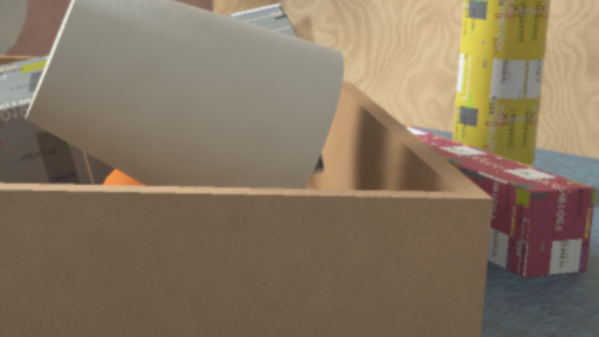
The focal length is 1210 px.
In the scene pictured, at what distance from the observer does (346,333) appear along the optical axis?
0.43 m

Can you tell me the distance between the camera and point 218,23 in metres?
0.47

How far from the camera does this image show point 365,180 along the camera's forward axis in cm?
61.0

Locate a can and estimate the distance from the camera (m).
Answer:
(502, 66), 0.760 m

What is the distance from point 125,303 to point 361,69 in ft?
2.58

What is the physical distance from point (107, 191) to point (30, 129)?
159mm

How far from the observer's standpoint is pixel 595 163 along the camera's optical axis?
905 mm

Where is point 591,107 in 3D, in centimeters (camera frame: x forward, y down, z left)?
(102.2, -5.0, -24.3)

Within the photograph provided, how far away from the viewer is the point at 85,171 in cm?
56.5

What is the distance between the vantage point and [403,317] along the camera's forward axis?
1.411 feet

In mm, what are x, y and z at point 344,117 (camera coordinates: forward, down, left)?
(675, -28, -25)

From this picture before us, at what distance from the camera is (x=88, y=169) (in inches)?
22.24

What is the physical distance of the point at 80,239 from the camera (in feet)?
1.34

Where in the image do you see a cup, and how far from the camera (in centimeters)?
(185, 92), 45.0 centimeters
